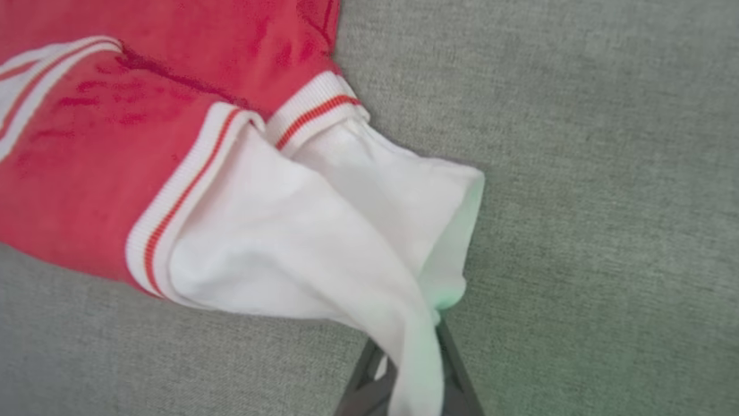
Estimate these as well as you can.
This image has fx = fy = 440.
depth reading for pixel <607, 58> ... 0.13 metres
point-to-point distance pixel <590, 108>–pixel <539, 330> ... 0.07 metres
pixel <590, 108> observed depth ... 0.13 metres
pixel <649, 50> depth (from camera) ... 0.13 metres
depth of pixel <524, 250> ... 0.13 metres
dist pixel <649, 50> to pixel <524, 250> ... 0.07 metres
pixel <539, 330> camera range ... 0.13 metres
